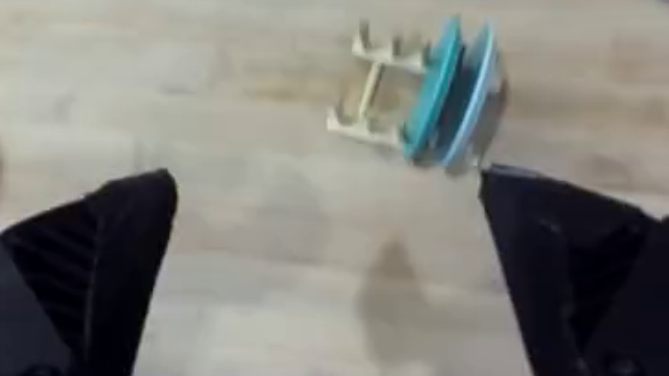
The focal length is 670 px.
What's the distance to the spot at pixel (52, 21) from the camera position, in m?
~0.62 metres
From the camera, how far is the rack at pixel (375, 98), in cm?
~57 centimetres
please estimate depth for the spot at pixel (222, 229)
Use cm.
~56 centimetres
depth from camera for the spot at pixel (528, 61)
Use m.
~0.56 metres
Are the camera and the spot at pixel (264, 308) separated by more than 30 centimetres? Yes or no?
yes
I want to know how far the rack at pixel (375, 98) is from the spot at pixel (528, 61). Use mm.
~131 millimetres
